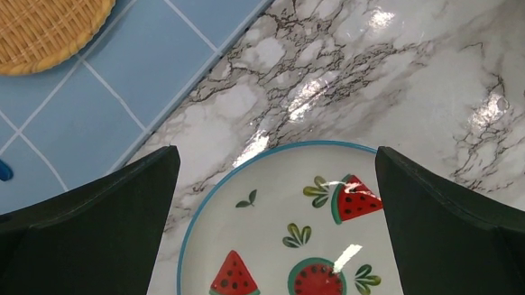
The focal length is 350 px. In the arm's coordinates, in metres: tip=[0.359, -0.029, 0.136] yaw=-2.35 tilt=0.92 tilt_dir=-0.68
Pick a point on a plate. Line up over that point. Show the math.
Plate: at (297, 251)
Going straight down, the gripper lands at: (298, 144)
Offset right in the picture ~ -0.004 m
Offset up in the picture ~ -0.077 m
Picture right, in the arm's axes = (cos(yaw), sin(yaw)) = (cos(-2.35), sin(-2.35)) = (-0.703, -0.711)
Picture up, in the arm's axes = (-sin(yaw), cos(yaw)) = (0.711, -0.703)
Move = offset right * picture right + offset up * picture up = -0.004 * (-0.703, -0.711) + (-0.077) * (0.711, -0.703) = (-0.052, 0.057) m
Target = tip + move = (0.359, -0.029) + (-0.052, 0.057) = (0.307, 0.028) m
Distance to move = sqrt((-0.052)**2 + 0.057**2) = 0.077 m
Lined up before the move (within 0.02 m)? 0.077 >= 0.02, so no
